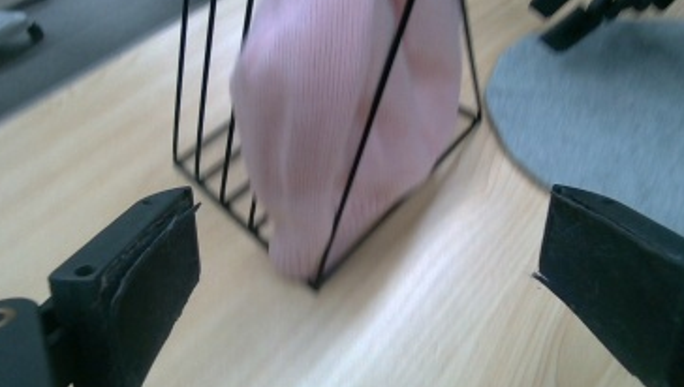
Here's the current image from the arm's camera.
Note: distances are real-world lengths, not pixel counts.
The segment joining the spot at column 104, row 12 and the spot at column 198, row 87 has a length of 62.1 inches.
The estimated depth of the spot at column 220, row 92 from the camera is 14.5 inches.
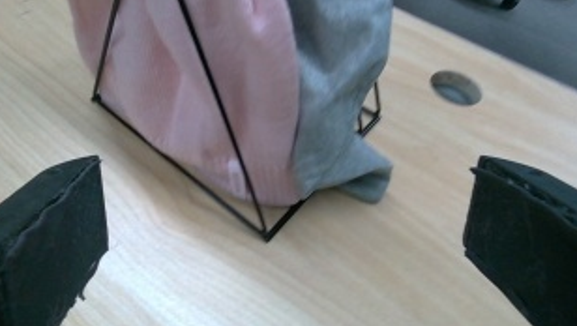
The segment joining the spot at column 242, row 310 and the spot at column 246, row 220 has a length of 2.4 inches.
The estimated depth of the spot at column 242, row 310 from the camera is 9.8 inches.
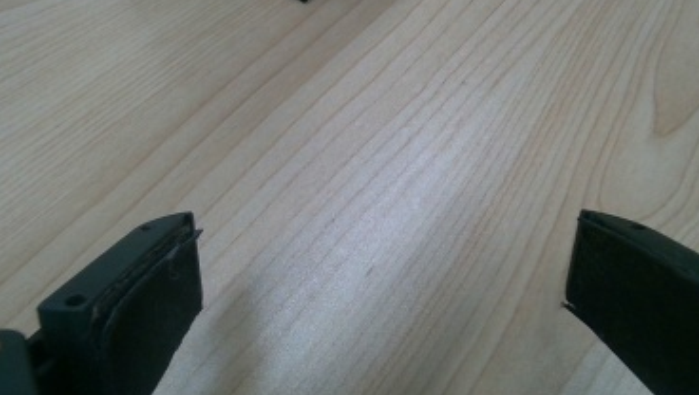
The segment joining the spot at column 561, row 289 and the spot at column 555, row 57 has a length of 3.6 inches.
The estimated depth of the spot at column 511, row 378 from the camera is 4.5 inches.
